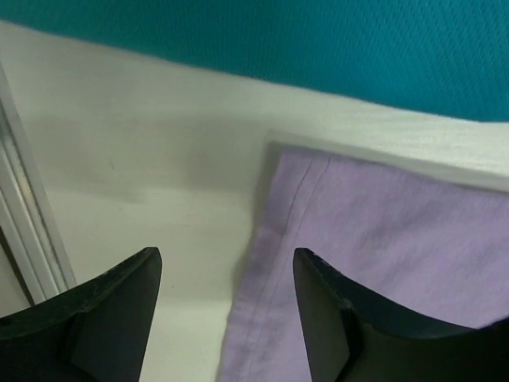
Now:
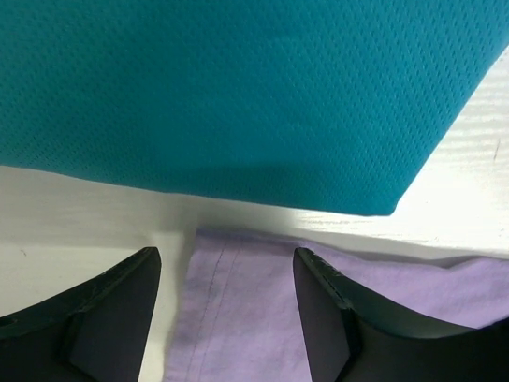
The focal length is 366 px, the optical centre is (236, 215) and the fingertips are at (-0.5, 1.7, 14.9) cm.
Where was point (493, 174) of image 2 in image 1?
out of view
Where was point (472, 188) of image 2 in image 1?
out of view
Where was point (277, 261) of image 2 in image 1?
[362, 189]
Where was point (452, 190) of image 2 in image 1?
out of view
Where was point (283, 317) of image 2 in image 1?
[361, 254]
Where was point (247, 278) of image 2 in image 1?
[328, 206]
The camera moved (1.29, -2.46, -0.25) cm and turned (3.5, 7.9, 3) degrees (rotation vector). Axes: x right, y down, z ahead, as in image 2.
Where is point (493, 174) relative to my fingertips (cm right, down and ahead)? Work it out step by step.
Match in image 1: out of view, so can't triangulate
Depth by eye ≈ 14.5 cm
Right of the camera = (x − centre x) × depth / focal length = (493 − 236) × 14.5 / 366 = 10.2 cm
Down from the camera = (y − centre y) × depth / focal length = (174 − 215) × 14.5 / 366 = -1.6 cm
Offset = (right, down, depth) − fingertips = (10.2, -1.6, 14.5) − (-0.5, 1.7, 14.9) = (10.7, -3.3, -0.4) cm
Would closing now pinch that exact spot? no
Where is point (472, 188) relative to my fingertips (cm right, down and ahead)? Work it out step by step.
Match in image 1: out of view, so can't triangulate
Depth by eye ≈ 14.8 cm
Right of the camera ≈ 9.7 cm
Down from the camera ≈ -1.1 cm
Offset = (right, down, depth) − fingertips = (9.7, -1.1, 14.8) − (-0.5, 1.7, 14.9) = (10.2, -2.8, -0.1) cm
Would closing now pinch that exact spot? no
